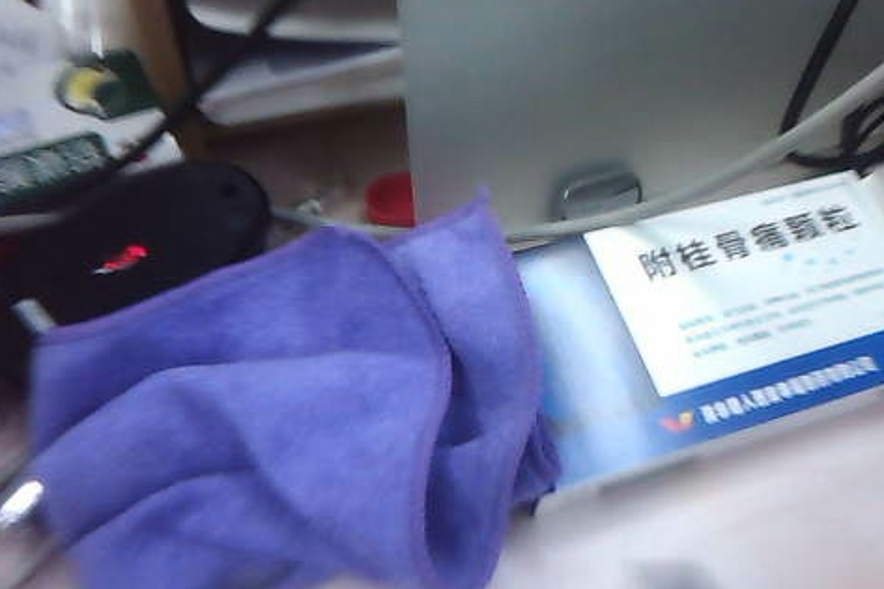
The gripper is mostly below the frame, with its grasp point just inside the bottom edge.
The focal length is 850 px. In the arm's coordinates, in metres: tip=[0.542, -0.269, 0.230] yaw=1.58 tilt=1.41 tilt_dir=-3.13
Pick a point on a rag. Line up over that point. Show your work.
Rag: pixel (288, 421)
Going straight down, the gripper lands: below the picture
Gap right in the picture ≈ -0.072 m
Gap up in the picture ≈ 0.122 m
Picture right, in the arm's axes = (cos(yaw), sin(yaw)) = (cos(1.58), sin(1.58)) = (-0.009, 1.000)
Picture up, in the arm's axes = (-sin(yaw), cos(yaw)) = (-1.000, -0.009)
Move = gap right · picture right + gap up · picture up = -0.072 · (-0.009, 1.000) + 0.122 · (-1.000, -0.009) = (-0.121, -0.073) m
Target = tip + move = (0.542, -0.269) + (-0.121, -0.073) = (0.421, -0.342) m
Length of the move = √((-0.121)² + (-0.073)²) = 0.141 m
Lined up already (within 0.02 m)? 0.141 ≥ 0.02, so no
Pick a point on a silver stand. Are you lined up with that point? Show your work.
Silver stand: pixel (679, 28)
Going straight down, the gripper lands: below the picture
Gap right in the picture ≈ 0.064 m
Gap up in the picture ≈ 0.284 m
Picture right, in the arm's axes = (cos(yaw), sin(yaw)) = (cos(1.58), sin(1.58)) = (-0.009, 1.000)
Picture up, in the arm's axes = (-sin(yaw), cos(yaw)) = (-1.000, -0.009)
Move = gap right · picture right + gap up · picture up = 0.064 · (-0.009, 1.000) + 0.284 · (-1.000, -0.009) = (-0.285, 0.061) m
Target = tip + move = (0.542, -0.269) + (-0.285, 0.061) = (0.257, -0.208) m
Length of the move = √((-0.285)² + 0.061²) = 0.291 m
Lined up (within 0.02 m)? 0.291 ≥ 0.02, so no
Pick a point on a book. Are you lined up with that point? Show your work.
Book: pixel (772, 290)
Going straight down, the gripper lands: below the picture
Gap right in the picture ≈ 0.099 m
Gap up in the picture ≈ 0.201 m
Picture right, in the arm's axes = (cos(yaw), sin(yaw)) = (cos(1.58), sin(1.58)) = (-0.009, 1.000)
Picture up, in the arm's axes = (-sin(yaw), cos(yaw)) = (-1.000, -0.009)
Move = gap right · picture right + gap up · picture up = 0.099 · (-0.009, 1.000) + 0.201 · (-1.000, -0.009) = (-0.202, 0.097) m
Target = tip + move = (0.542, -0.269) + (-0.202, 0.097) = (0.340, -0.172) m
Length of the move = √((-0.202)² + 0.097²) = 0.224 m
Lined up (within 0.02 m)? 0.224 ≥ 0.02, so no
